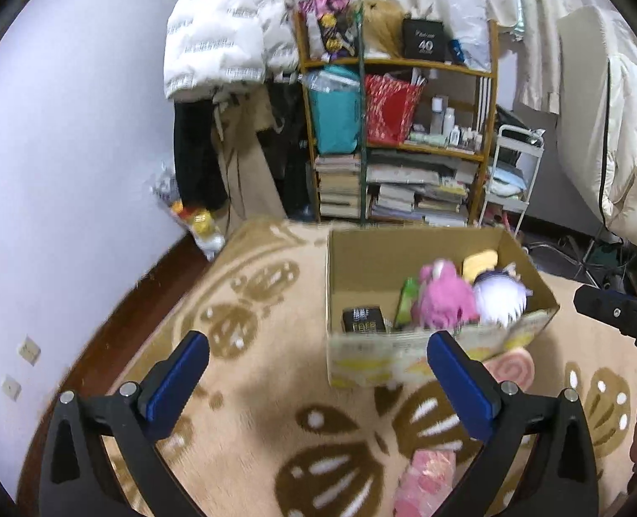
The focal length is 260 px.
**Could you estimate how far the spot at 452,331 is from the camera? A rough figure will do.**
Approx. 18 centimeters.

**I want to know how far the round pink swirl cushion near 512,368 is from the camera. A rough figure will do.**
Approx. 20 centimeters.

**The yellow plush near 481,260 — depth? A rough figure will do.**
Approx. 29 centimeters.

**Which of these two is further from the camera: the pink plush near 442,297, the wooden shelf near 434,149?**
The wooden shelf.

**I need the actual distance from the spot at 476,363 to the spot at 249,217, not the on-screen one. A rough figure will do.**
Approx. 110 centimeters.

**Next: the white-haired doll near 500,297 or the cardboard box near 364,253, which is closer to the camera?**
The white-haired doll.

**How far away from the viewer does the spot at 249,217 sit? A rough figure will do.**
Approx. 109 centimeters.

